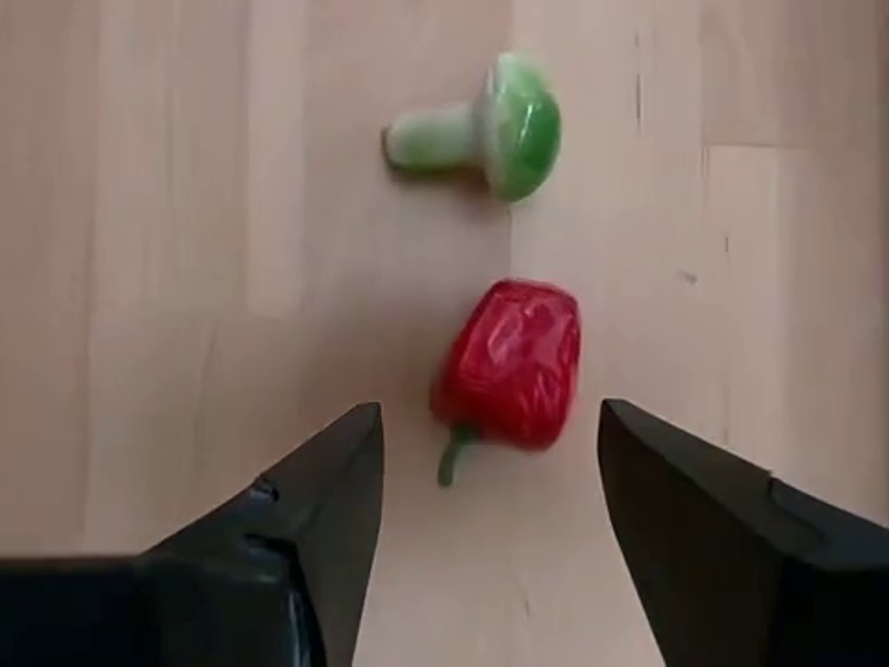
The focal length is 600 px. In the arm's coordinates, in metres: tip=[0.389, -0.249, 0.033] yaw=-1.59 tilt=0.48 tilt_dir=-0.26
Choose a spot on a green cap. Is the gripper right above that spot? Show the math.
Green cap: pixel (491, 136)
Going straight down, the gripper lands at: (474, 433)
Gap right in the image ~ 0.003 m
Gap up in the image ~ 0.057 m
Image right, in the arm's axes = (cos(yaw), sin(yaw)) = (cos(-1.59), sin(-1.59)) = (-0.019, -1.000)
Image up, in the arm's axes = (-sin(yaw), cos(yaw)) = (1.000, -0.019)
Move = gap right * image right + gap up * image up = 0.003 * (-0.019, -1.000) + 0.057 * (1.000, -0.019) = (0.057, -0.004) m
New position = tip + move = (0.389, -0.249) + (0.057, -0.004) = (0.446, -0.253) m
Length of the move = sqrt(0.057**2 + (-0.004)**2) = 0.057 m
Lined up (within 0.02 m)? 0.057 >= 0.02, so no
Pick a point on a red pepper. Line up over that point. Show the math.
Red pepper: pixel (512, 364)
Going straight down, the gripper lands at: (474, 433)
Gap right in the image ~ 0.007 m
Gap up in the image ~ 0.013 m
Image right, in the arm's axes = (cos(yaw), sin(yaw)) = (cos(-1.59), sin(-1.59)) = (-0.019, -1.000)
Image up, in the arm's axes = (-sin(yaw), cos(yaw)) = (1.000, -0.019)
Move = gap right * image right + gap up * image up = 0.007 * (-0.019, -1.000) + 0.013 * (1.000, -0.019) = (0.013, -0.007) m
New position = tip + move = (0.389, -0.249) + (0.013, -0.007) = (0.402, -0.256) m
Length of the move = sqrt(0.013**2 + (-0.007)**2) = 0.015 m
Lined up already (within 0.02 m)? 0.015 < 0.02, so yes
